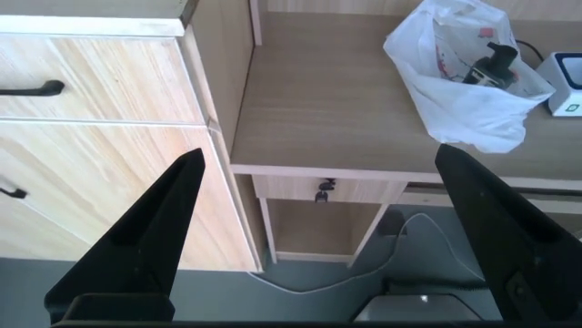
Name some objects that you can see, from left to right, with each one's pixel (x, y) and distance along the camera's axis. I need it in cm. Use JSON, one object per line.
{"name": "wooden cabinet", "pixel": [83, 178], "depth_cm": 53.1}
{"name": "white plastic bag", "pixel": [434, 48], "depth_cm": 60.9}
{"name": "black plastic device", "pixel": [493, 71], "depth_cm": 47.2}

